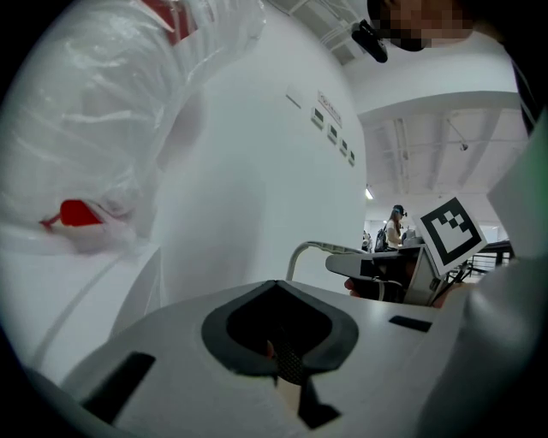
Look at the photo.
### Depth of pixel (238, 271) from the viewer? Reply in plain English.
About 30.9 cm.

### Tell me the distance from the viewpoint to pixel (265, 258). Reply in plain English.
Pixel (265, 258) sits about 35.8 cm away.

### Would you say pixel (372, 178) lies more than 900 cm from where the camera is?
no

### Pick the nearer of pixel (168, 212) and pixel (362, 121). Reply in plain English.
That's pixel (168, 212).

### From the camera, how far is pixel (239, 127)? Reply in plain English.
Close to 29.6 cm.

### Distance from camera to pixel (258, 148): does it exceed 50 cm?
no

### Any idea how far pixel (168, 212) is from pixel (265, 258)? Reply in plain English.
Around 26.5 cm.

